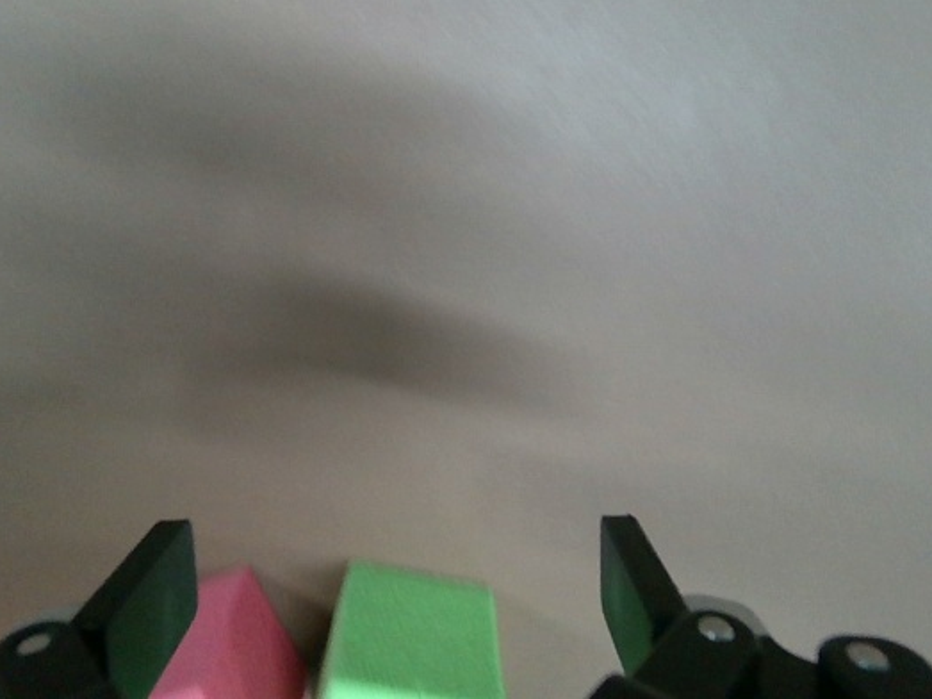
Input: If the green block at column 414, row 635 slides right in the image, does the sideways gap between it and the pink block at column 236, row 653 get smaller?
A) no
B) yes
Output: A
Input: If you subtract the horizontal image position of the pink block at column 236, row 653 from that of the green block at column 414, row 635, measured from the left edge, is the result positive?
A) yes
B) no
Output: A
